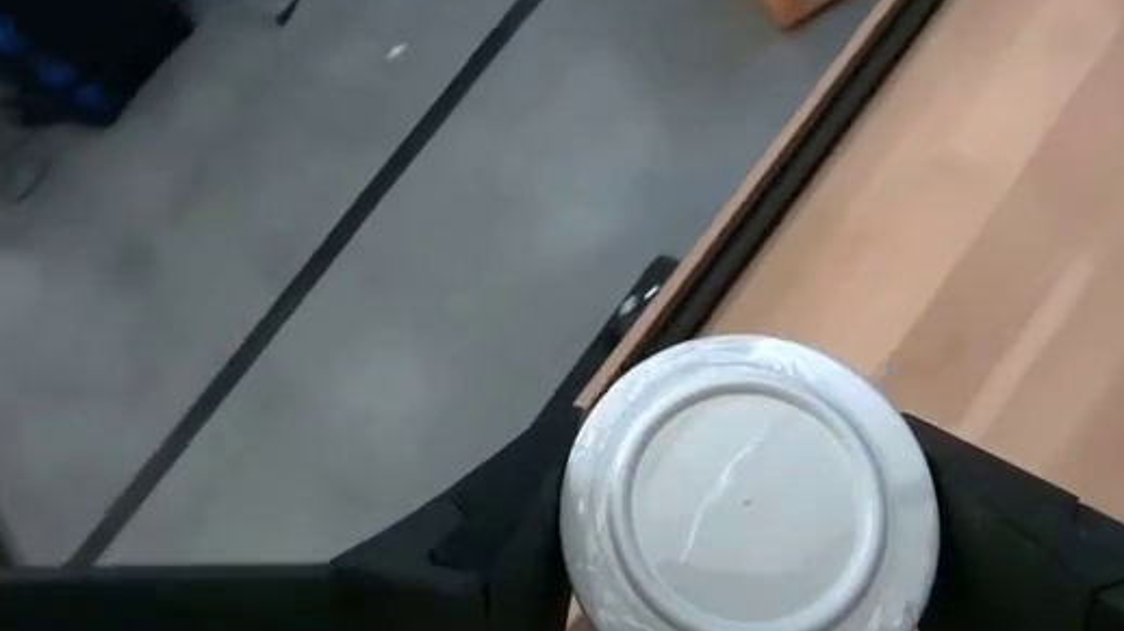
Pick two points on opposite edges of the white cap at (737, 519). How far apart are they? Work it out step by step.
Physical span ≈ 4.4 cm
Opposite edges: (563, 519), (936, 519)
Apparent span = 936 - 563 = 373 px
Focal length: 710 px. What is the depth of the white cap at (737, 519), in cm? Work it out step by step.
Distance from the camera = focal length · physical span / apparent span = 710 · 4.4 / 373 = 8.4 cm
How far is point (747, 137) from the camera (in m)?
1.463
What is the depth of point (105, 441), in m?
1.762
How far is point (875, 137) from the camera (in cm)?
42.9
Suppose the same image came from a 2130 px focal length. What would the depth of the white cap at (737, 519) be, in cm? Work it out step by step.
Distance from the camera = focal length · physical span / apparent span = 2130 · 4.4 / 373 = 25.1 cm
